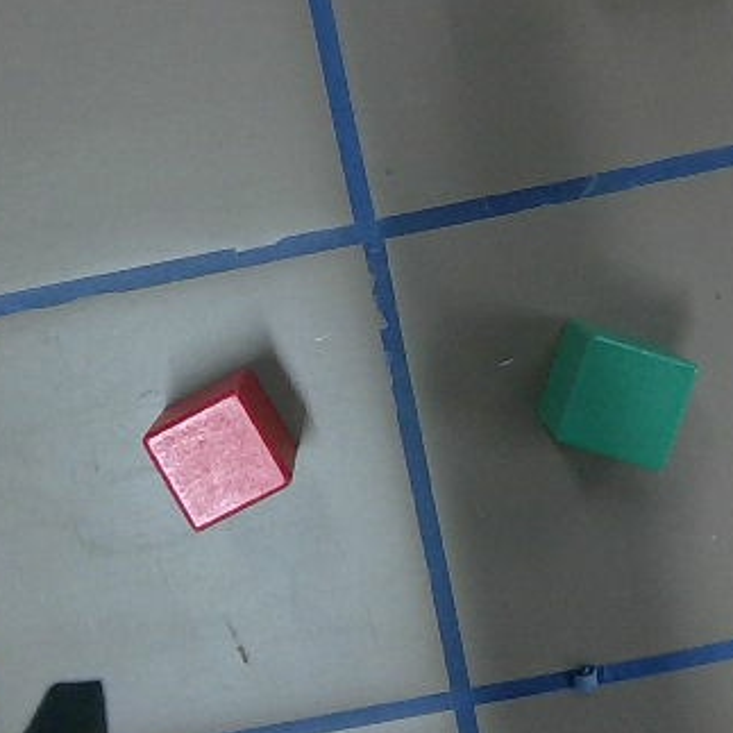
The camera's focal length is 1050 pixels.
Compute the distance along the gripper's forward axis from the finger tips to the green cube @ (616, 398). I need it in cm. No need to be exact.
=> ~29cm.
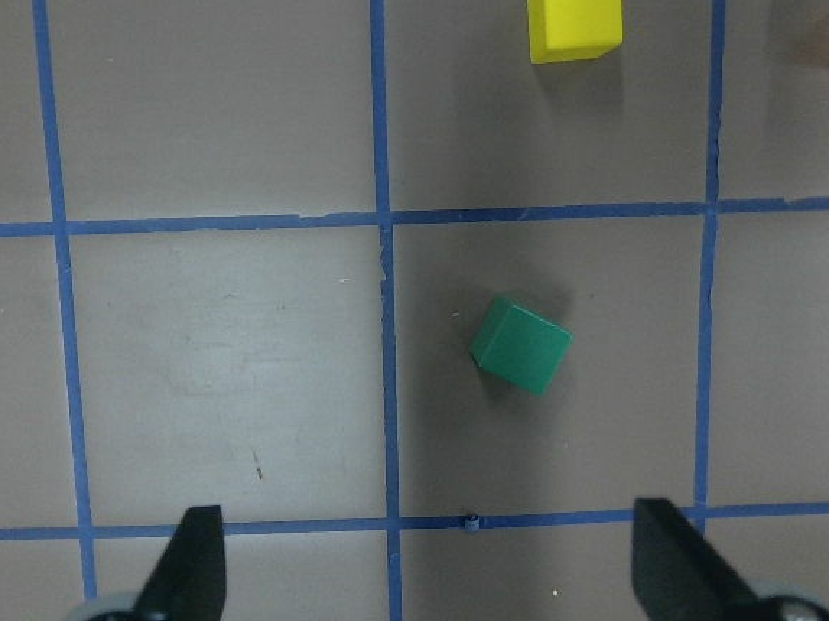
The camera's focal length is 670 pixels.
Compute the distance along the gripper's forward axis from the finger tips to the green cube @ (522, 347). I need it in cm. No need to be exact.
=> ~29cm.
